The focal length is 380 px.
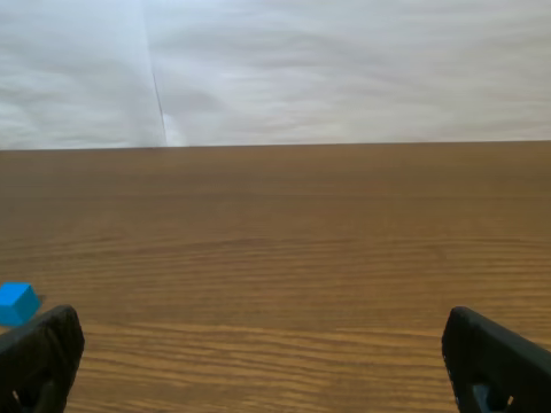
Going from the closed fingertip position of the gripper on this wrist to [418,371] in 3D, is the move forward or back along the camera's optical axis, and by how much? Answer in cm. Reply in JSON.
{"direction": "forward", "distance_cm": 17.4}

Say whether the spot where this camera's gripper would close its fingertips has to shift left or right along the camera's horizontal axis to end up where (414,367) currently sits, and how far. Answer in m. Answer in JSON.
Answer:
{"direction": "right", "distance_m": 0.105}

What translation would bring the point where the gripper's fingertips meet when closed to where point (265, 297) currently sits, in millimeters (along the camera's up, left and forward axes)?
(-52, 6, 243)

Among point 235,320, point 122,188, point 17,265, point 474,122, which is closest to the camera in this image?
point 235,320

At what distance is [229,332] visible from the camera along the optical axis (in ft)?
1.02

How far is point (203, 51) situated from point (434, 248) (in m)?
0.42

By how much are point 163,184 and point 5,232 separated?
0.669 ft

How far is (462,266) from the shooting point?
0.37 m

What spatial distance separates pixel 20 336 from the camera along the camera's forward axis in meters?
0.08

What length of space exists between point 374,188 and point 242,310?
0.26 meters

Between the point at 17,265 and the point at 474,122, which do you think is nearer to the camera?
the point at 17,265

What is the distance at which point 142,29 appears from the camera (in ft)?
1.80

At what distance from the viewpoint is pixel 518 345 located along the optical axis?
0.07 meters

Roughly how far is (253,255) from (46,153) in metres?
0.49

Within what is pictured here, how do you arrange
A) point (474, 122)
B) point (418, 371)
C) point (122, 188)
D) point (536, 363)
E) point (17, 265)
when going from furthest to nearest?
1. point (474, 122)
2. point (122, 188)
3. point (17, 265)
4. point (418, 371)
5. point (536, 363)

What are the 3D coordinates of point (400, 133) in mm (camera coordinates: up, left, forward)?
(117, -200, 614)

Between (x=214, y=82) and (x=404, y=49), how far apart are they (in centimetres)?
28.4

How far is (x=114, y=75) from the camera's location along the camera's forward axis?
0.59 metres

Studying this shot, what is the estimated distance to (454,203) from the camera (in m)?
0.46

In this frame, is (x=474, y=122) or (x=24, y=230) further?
(x=474, y=122)

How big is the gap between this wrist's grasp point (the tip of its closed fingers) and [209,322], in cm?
23.6

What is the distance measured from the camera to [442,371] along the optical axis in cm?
27.3

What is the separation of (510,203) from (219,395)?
40.0 cm

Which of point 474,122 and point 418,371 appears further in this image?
point 474,122

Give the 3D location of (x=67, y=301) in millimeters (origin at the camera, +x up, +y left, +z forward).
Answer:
(-90, 197, 345)

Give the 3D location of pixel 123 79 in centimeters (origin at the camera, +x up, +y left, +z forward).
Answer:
(20.3, 24.3, 59.2)

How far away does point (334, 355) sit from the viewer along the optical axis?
11.32 inches
